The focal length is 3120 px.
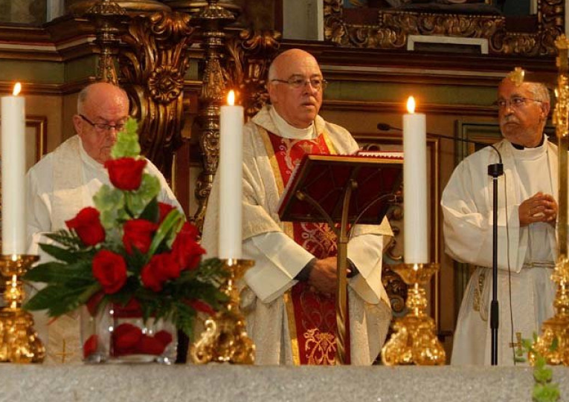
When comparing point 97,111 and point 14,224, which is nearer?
point 14,224

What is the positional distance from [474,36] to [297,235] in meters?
5.97

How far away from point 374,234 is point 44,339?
177 cm

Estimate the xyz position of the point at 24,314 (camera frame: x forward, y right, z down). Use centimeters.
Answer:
(727, -60, 27)

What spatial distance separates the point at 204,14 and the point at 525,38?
494 centimetres

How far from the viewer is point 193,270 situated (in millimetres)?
7102

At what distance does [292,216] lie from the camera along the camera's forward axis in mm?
11164

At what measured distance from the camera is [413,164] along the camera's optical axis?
304 inches

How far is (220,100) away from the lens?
14617 mm

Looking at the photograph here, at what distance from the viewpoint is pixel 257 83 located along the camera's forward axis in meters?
15.6

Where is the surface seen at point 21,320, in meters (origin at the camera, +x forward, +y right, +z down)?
(7.26, -0.61, 0.28)

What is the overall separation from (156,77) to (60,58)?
1849 millimetres

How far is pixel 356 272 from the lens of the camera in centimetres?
1269

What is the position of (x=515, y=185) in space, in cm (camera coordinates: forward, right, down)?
(1502, 111, -8)

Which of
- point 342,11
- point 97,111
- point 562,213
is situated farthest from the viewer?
point 342,11

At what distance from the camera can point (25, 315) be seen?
23.9 feet

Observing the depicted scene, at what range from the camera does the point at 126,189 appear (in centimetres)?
705

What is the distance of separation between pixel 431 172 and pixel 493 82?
2.62 ft

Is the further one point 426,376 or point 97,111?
point 97,111

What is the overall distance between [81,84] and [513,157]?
8.57 feet

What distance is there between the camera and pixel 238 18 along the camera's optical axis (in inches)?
704

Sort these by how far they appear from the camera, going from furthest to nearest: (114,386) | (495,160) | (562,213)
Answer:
(495,160)
(562,213)
(114,386)

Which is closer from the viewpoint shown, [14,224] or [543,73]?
[14,224]
